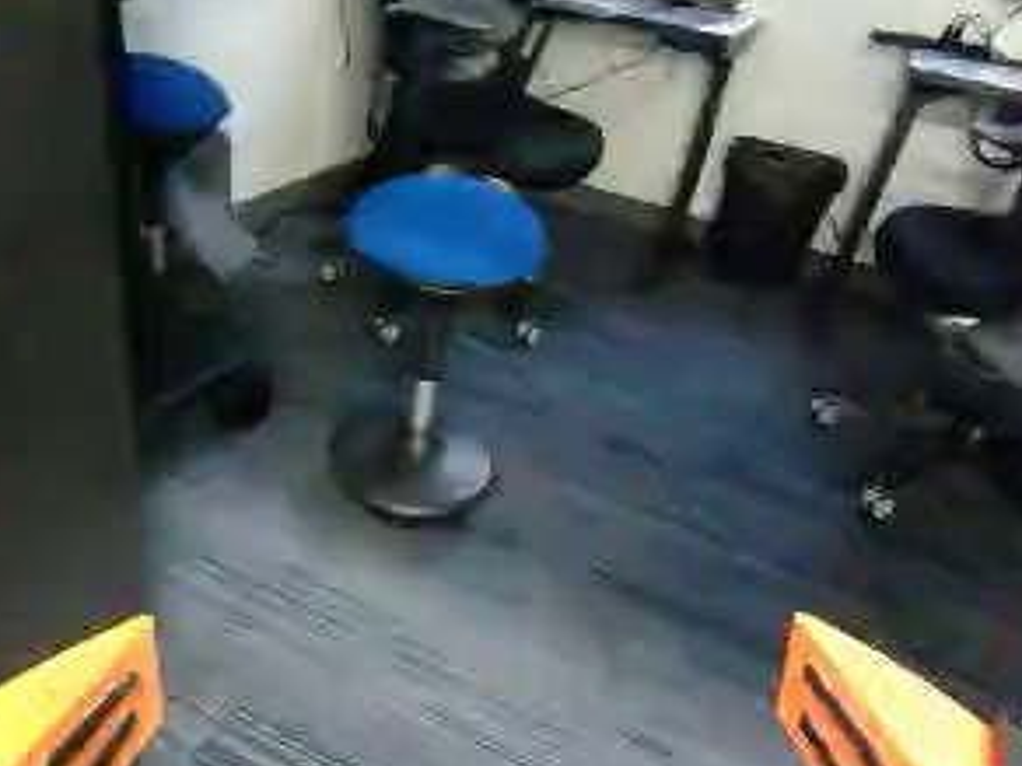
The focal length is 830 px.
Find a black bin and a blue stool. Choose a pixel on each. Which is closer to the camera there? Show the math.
Black bin: pixel (782, 190), depth ≈ 261.9 cm
Blue stool: pixel (456, 239), depth ≈ 128.0 cm
Comparison: 128.0 < 261.9
Closer: blue stool
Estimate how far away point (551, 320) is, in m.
2.361
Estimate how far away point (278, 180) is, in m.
2.638
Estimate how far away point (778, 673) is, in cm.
139.1
